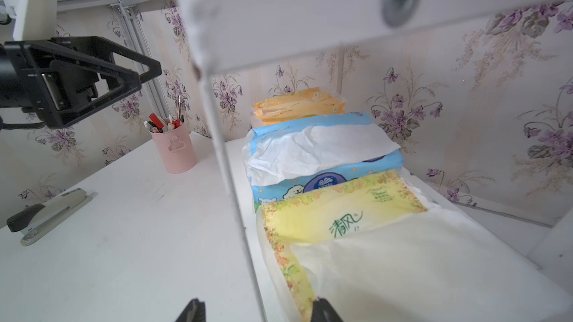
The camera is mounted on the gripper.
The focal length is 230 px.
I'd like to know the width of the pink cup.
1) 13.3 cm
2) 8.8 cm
2) 8.8 cm
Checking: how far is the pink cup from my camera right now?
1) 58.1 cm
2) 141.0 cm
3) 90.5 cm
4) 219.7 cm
1) 58.1 cm
